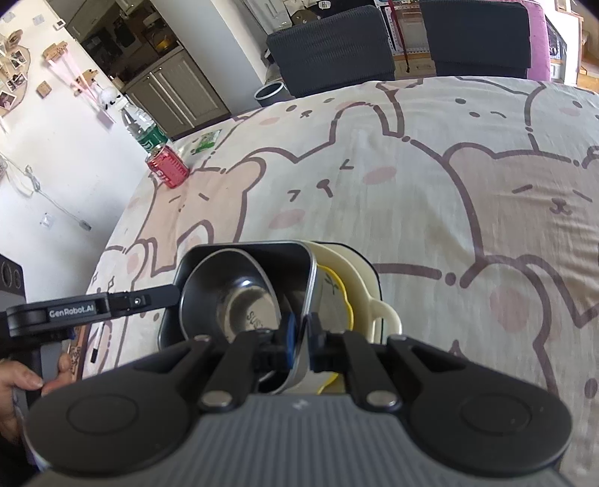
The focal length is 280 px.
I'm trying to tell which is farther from the camera, the wrinkled bear-print cloth at x=431, y=195 or the round steel bowl at x=228, y=295. Reply in plain English. The wrinkled bear-print cloth sits farther back.
What distance separates the glossy cream dish at x=359, y=277 from the camera? Reply in plain English. 20.2cm.
The spot at x=132, y=82 or the spot at x=470, y=222: which one is nearer the camera? Reply in plain English. The spot at x=470, y=222, by the look of it.
